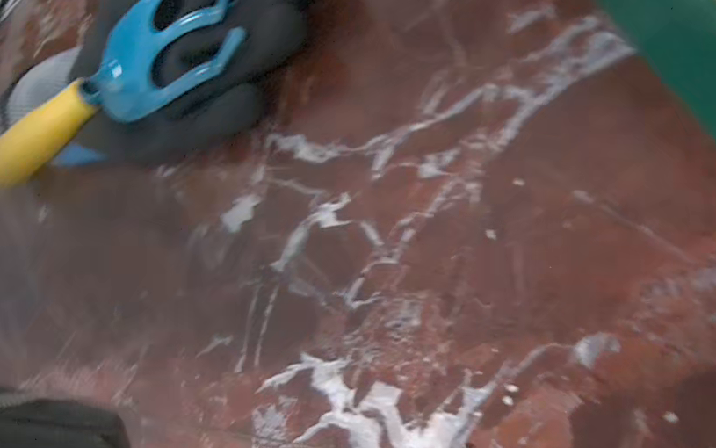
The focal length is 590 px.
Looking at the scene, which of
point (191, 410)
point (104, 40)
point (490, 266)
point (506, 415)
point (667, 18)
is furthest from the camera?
point (104, 40)

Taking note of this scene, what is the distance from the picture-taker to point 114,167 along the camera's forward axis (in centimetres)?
35.1

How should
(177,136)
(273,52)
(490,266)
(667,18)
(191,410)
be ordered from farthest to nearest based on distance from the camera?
(177,136) → (273,52) → (191,410) → (490,266) → (667,18)

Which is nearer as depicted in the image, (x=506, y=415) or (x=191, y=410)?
(x=506, y=415)

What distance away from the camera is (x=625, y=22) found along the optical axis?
18.9cm

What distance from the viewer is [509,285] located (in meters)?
0.19

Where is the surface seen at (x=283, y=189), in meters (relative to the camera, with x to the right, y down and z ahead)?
(-0.032, -0.012, 0.266)

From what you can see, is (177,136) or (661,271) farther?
(177,136)

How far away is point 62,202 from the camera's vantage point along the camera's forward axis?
37.3 cm

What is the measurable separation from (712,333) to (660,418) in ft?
0.08

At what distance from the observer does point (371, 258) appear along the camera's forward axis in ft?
0.74

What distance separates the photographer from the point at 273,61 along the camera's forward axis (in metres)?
0.27

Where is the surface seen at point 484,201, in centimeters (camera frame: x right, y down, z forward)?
(4.4, -0.6, 20.5)

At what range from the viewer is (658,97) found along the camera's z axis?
183 mm

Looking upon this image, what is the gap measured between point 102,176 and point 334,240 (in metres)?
0.18

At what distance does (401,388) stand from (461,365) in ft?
0.08

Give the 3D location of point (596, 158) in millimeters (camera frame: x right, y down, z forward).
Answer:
(76, -18, 188)

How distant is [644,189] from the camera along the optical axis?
0.575 feet

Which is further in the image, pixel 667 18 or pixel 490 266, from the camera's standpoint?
pixel 490 266

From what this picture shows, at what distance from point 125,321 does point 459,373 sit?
18.5 cm

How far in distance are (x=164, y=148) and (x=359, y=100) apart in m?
0.11

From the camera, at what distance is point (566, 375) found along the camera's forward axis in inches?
6.58

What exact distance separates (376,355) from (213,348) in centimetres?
8.5
